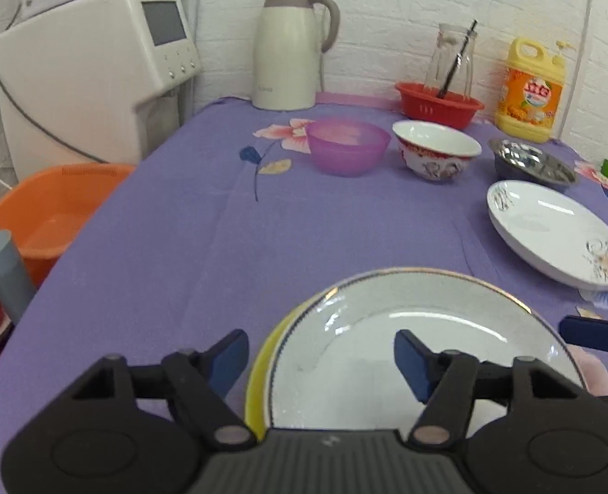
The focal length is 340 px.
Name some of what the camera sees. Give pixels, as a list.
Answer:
- yellow plate (262, 370)

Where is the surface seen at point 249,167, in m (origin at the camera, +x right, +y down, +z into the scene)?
(-0.064, -0.092, 0.384)

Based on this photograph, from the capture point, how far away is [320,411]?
0.450ft

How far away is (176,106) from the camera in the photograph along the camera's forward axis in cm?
70.5

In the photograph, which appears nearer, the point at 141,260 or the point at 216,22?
the point at 141,260

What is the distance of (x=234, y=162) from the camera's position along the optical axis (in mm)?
393

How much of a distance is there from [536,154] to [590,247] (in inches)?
7.62

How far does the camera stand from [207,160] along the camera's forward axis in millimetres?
398

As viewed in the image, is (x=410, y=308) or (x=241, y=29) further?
(x=241, y=29)

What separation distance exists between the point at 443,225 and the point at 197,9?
68.9 cm

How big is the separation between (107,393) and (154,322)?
0.128 m

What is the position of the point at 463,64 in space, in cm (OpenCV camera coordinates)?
(28.6, -34.2, 51.3)

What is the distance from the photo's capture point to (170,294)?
0.729ft

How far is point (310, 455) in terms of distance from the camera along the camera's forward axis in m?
0.054

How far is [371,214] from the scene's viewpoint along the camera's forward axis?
31.5cm

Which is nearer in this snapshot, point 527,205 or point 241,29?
point 527,205

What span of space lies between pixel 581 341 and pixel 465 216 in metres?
0.195

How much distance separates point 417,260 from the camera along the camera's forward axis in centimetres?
26.1
